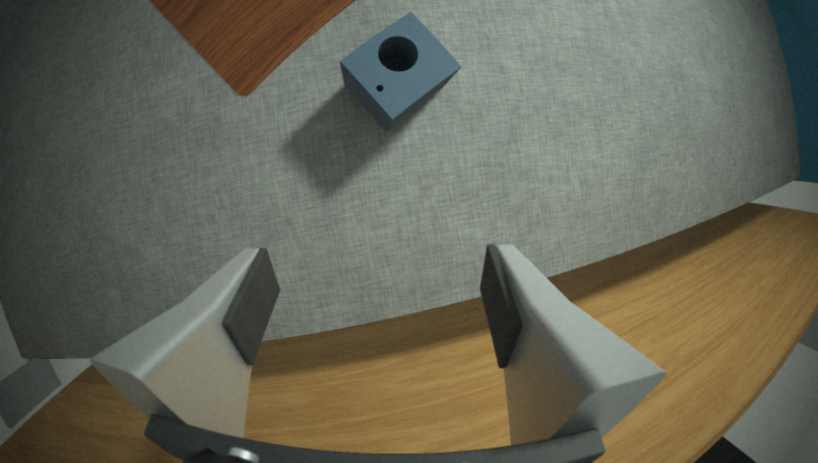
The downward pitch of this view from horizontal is 78°.
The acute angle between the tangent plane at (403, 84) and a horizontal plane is 0°.
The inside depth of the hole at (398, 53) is 4 centimetres.
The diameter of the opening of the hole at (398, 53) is 3 centimetres.
